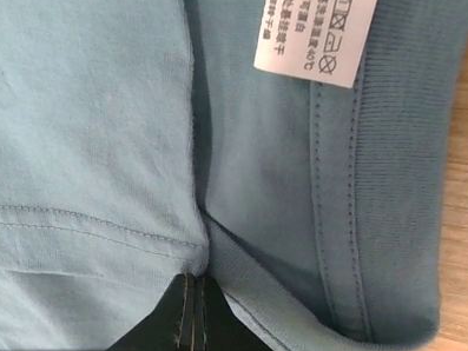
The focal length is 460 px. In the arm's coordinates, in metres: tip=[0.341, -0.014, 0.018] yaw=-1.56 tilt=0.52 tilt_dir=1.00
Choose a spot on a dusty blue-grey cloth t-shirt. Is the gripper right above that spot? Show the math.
Dusty blue-grey cloth t-shirt: at (37, 90)
Where the gripper would land: (197, 282)
Error right in the image ≈ -0.050 m
Error up in the image ≈ 0.057 m
Image right, in the arm's axes = (cos(yaw), sin(yaw)) = (cos(-1.56), sin(-1.56)) = (0.011, -1.000)
Image up, in the arm's axes = (-sin(yaw), cos(yaw)) = (1.000, 0.011)
Move = error right * image right + error up * image up = -0.050 * (0.011, -1.000) + 0.057 * (1.000, 0.011) = (0.056, 0.051) m
New position = tip + move = (0.341, -0.014) + (0.056, 0.051) = (0.397, 0.037) m
Length of the move = sqrt(0.056^2 + 0.051^2) = 0.076 m
Lined up (within 0.02 m)? 0.076 >= 0.02, so no
